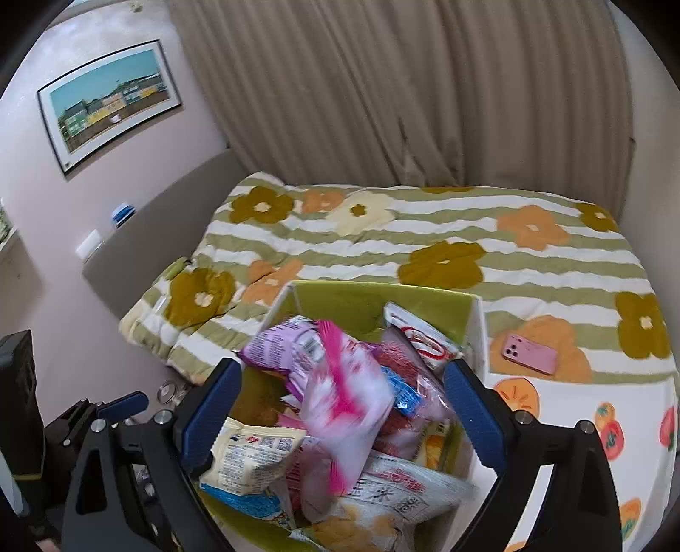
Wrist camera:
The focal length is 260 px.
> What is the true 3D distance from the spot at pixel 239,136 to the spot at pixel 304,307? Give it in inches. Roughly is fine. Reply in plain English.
As the crow flies, the spot at pixel 239,136 to the spot at pixel 304,307 is 52 in.
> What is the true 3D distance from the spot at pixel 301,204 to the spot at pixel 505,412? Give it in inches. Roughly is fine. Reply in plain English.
As the crow flies, the spot at pixel 301,204 to the spot at pixel 505,412 is 46 in.
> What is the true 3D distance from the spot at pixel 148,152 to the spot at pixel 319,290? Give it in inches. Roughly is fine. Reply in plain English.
As the crow flies, the spot at pixel 148,152 to the spot at pixel 319,290 is 47 in.
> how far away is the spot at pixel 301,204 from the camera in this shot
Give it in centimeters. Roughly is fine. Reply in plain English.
Seen from the camera, the spot at pixel 301,204 lies at a depth of 113 cm.
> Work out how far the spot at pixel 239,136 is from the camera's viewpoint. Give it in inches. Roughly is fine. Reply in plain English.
The distance from the camera to the spot at pixel 239,136 is 47 in.
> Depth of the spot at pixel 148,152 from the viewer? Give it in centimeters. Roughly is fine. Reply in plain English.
In camera coordinates, the spot at pixel 148,152 has a depth of 84 cm.
